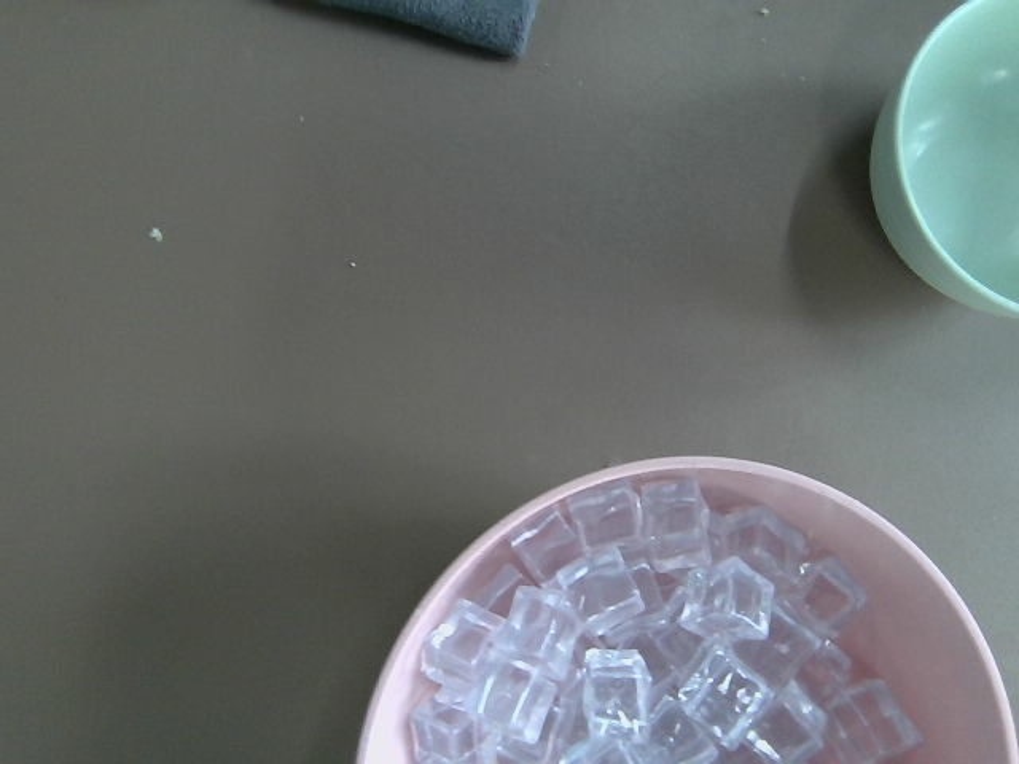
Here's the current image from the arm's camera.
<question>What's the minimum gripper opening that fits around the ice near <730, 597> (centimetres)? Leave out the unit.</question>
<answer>2.9</answer>
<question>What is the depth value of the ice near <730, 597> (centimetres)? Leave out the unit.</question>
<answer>26.3</answer>
